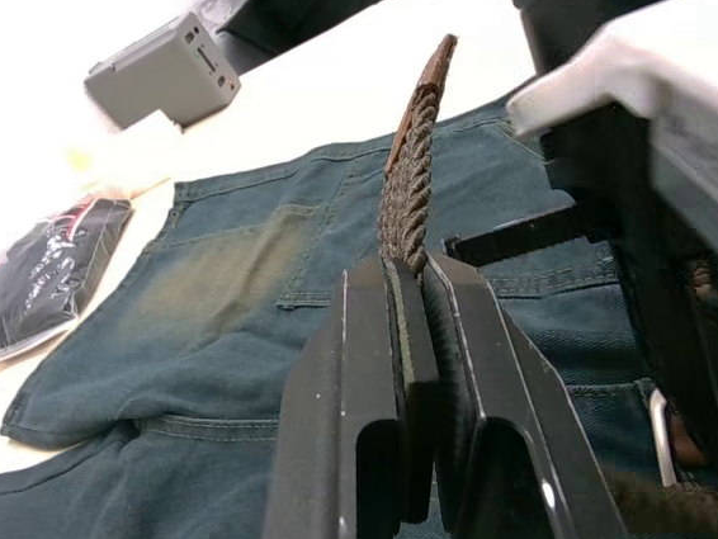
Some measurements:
### Estimate depth: the surface at x=29, y=354. (in millimeters)
480

### Camera distance of the surface at x=343, y=310? (in millimeters)
71

### Find the distance between the surface at x=94, y=237 and the camera. (in millimeters)
532

### quick check: the surface at x=449, y=500 or the surface at x=705, y=280 closer to cam?
surface at x=449, y=500

### Compute the depth of the surface at x=407, y=496 in camera coordinates. (in millimeters)
64

### i need the depth for the surface at x=207, y=438
(in millimeters)
268

